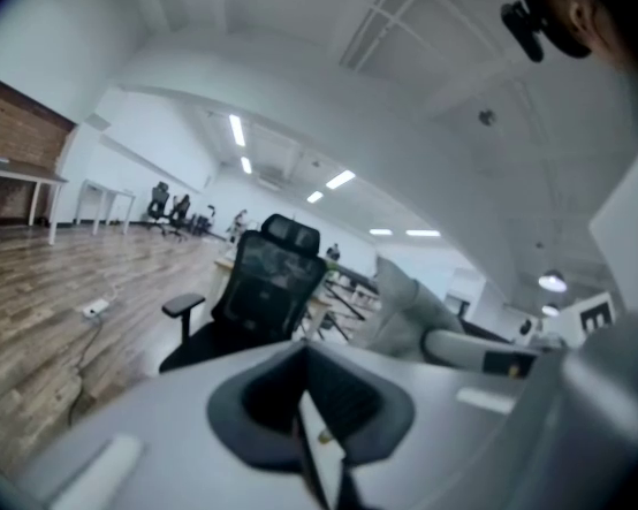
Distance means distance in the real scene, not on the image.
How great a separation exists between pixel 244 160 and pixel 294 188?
1.85m

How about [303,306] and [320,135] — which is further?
[320,135]

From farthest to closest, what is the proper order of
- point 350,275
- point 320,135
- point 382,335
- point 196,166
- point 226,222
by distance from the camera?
point 226,222, point 196,166, point 320,135, point 350,275, point 382,335

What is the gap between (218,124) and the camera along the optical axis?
3.23 meters

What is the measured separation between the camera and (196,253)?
3032 mm

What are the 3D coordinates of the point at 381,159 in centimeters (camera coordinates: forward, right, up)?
(188.7, 76.8, 114.6)

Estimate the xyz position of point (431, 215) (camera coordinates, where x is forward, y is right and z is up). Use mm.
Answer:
(2214, 1590, 550)

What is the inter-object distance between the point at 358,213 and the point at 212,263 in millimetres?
4631

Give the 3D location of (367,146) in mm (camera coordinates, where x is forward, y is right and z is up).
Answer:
(1814, 589, 1264)

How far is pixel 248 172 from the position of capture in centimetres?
520.2

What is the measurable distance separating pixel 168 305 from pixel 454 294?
568.9 cm

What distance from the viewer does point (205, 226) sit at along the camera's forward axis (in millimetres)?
4877

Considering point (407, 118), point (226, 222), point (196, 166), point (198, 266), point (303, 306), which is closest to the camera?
point (303, 306)

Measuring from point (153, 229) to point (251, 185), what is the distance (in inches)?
130.33

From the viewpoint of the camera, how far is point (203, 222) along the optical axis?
4804 mm

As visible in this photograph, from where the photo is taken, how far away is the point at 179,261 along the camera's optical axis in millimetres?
2266

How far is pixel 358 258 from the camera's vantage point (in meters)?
6.14

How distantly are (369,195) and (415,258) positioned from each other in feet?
8.74

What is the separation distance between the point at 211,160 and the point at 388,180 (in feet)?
18.33

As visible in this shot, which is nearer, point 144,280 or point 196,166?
point 144,280

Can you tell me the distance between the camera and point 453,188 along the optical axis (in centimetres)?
220.6

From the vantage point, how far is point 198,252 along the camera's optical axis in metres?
3.18
